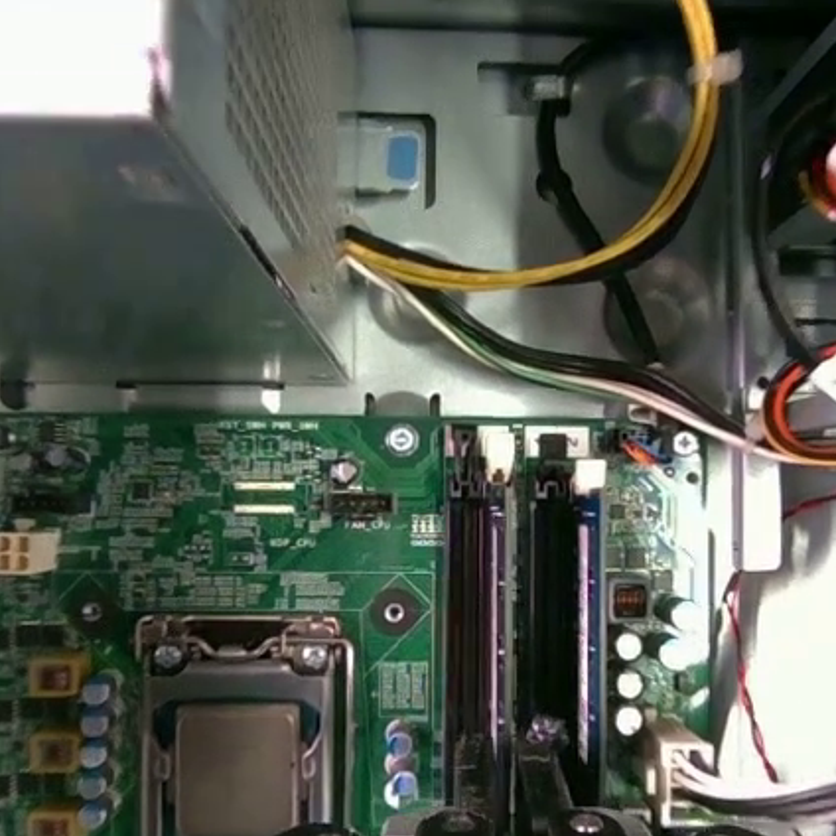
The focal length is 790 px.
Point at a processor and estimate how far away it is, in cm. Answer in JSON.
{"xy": [235, 760], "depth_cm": 18.9}
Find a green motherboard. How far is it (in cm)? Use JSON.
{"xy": [129, 515], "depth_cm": 19.5}
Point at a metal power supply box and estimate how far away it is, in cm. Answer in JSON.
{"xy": [30, 239], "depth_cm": 8.6}
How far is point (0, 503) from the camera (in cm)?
19.3
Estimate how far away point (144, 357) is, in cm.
16.6
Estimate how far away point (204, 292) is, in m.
0.11
